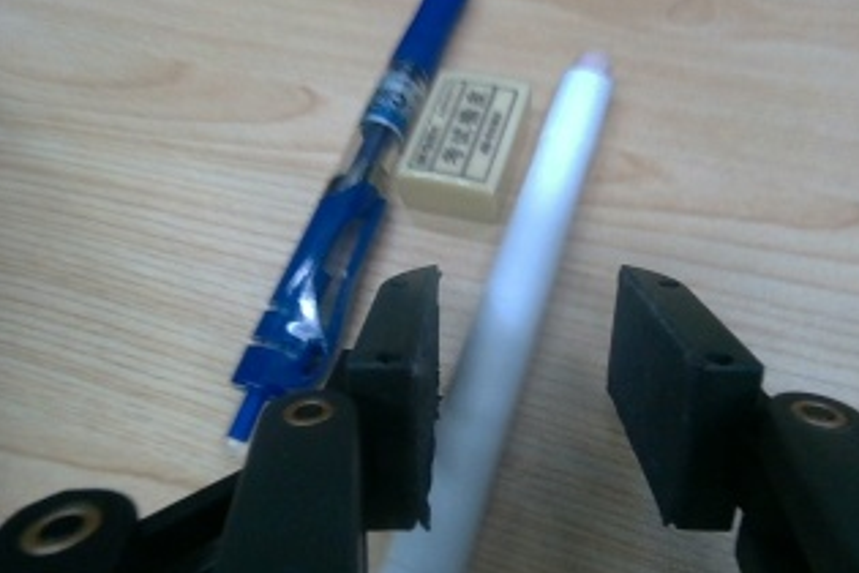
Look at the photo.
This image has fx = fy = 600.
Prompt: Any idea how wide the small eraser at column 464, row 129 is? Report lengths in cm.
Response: 2.3 centimeters

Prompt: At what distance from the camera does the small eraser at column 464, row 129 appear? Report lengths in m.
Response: That's 0.130 meters.

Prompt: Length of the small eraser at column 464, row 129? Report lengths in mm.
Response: About 33 millimeters.

